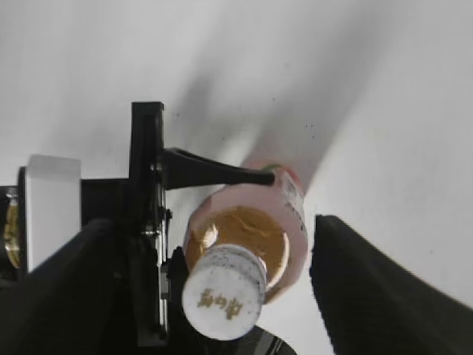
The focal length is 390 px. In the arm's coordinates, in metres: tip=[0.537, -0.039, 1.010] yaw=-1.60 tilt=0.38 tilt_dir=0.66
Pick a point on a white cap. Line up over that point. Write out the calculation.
White cap: at (226, 283)
Spot straight below the gripper: (244, 202)
Gap right in the picture ≈ 0.001 m
Gap up in the picture ≈ -0.017 m
Picture right, in the arm's axes = (cos(yaw), sin(yaw)) = (cos(-1.60), sin(-1.60)) = (-0.029, -1.000)
Picture up, in the arm's axes = (-sin(yaw), cos(yaw)) = (1.000, -0.029)
Move = gap right × picture right + gap up × picture up = 0.001 × (-0.029, -1.000) + (-0.017) × (1.000, -0.029) = (-0.017, -0.001) m
Target = tip + move = (0.537, -0.039) + (-0.017, -0.001) = (0.520, -0.040) m
Distance to move = √((-0.017)² + (-0.001)²) = 0.017 m
Already lined up (within 0.02 m)? 0.017 < 0.02, so yes
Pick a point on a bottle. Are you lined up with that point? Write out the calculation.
Bottle: at (252, 276)
Spot straight below the gripper: (244, 202)
Gap right in the picture ≈ 0.010 m
Gap up in the picture ≈ -0.015 m
Picture right, in the arm's axes = (cos(yaw), sin(yaw)) = (cos(-1.60), sin(-1.60)) = (-0.029, -1.000)
Picture up, in the arm's axes = (-sin(yaw), cos(yaw)) = (1.000, -0.029)
Move = gap right × picture right + gap up × picture up = 0.010 × (-0.029, -1.000) + (-0.015) × (1.000, -0.029) = (-0.015, -0.010) m
Target = tip + move = (0.537, -0.039) + (-0.015, -0.010) = (0.522, -0.049) m
Distance to move = √((-0.015)² + (-0.010)²) = 0.018 m
Lined up (within 0.02 m)? 0.018 < 0.02, so yes
